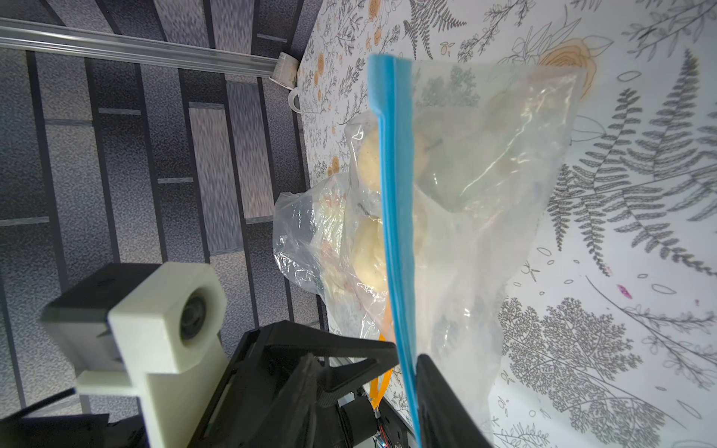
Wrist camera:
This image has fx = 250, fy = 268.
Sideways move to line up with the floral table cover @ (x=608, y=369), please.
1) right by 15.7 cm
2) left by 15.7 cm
1
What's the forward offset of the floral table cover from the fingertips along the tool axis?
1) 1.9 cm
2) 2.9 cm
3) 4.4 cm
3
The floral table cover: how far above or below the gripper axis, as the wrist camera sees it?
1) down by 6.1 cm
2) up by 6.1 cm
1
